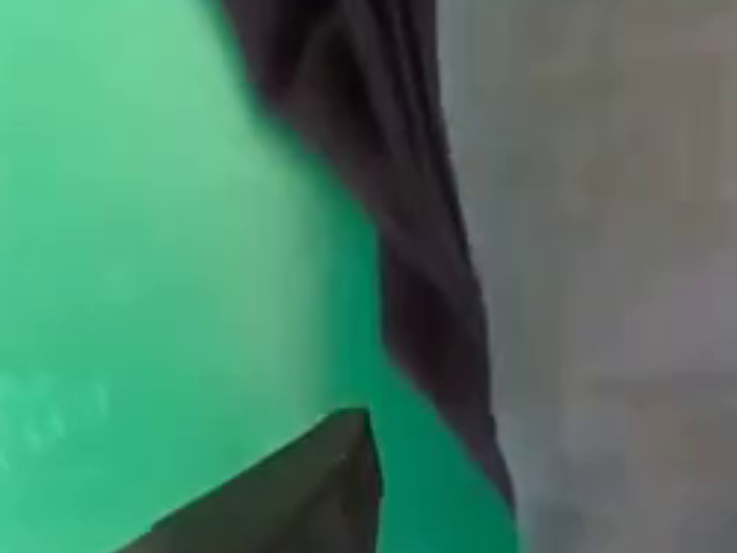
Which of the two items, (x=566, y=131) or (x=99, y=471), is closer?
(x=566, y=131)

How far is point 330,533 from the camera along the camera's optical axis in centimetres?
8.6

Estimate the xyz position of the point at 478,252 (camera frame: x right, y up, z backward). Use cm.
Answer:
(1.3, 0.3, -10.8)

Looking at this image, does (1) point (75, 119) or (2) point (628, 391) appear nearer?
(2) point (628, 391)

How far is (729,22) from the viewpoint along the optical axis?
92mm

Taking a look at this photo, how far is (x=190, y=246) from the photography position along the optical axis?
5.79 inches

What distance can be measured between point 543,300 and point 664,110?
23 mm

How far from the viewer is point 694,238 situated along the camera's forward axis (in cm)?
9.3

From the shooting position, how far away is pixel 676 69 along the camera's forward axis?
94 millimetres

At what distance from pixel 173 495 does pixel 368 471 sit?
0.056m

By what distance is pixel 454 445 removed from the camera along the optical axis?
0.153 m

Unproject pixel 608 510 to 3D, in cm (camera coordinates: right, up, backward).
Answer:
(2.6, -2.5, -9.9)

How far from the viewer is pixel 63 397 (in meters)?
0.143

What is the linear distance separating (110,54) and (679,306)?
9.2 cm

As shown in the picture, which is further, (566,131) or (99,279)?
(99,279)

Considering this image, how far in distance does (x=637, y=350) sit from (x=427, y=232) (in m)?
0.055

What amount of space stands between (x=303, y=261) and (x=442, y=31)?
0.051 meters

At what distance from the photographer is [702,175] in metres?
0.093

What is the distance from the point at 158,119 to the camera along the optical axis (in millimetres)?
147

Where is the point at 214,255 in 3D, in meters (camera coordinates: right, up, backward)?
(-0.022, 0.003, -0.148)

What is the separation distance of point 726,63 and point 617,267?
0.076 ft
